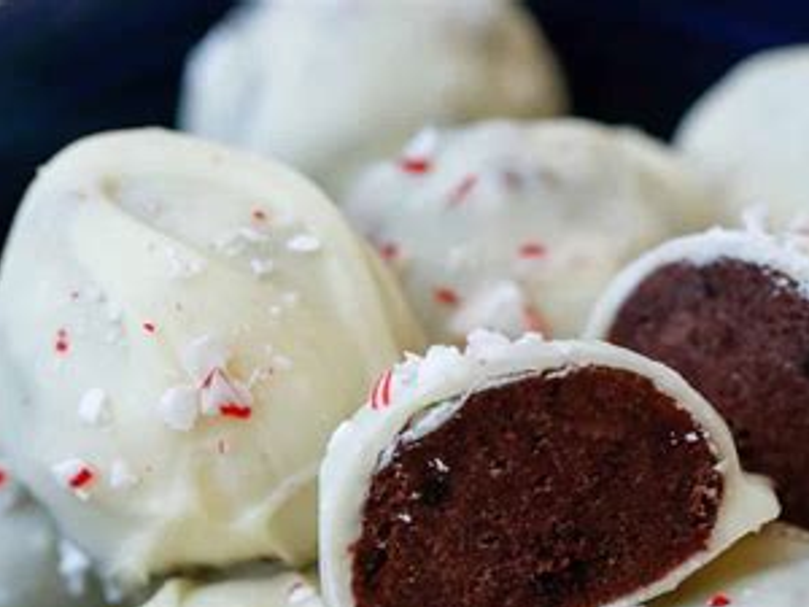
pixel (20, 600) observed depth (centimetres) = 21.3
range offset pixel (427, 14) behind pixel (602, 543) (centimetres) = 6.4
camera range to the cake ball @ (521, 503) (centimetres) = 19.4
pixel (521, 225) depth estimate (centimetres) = 23.0
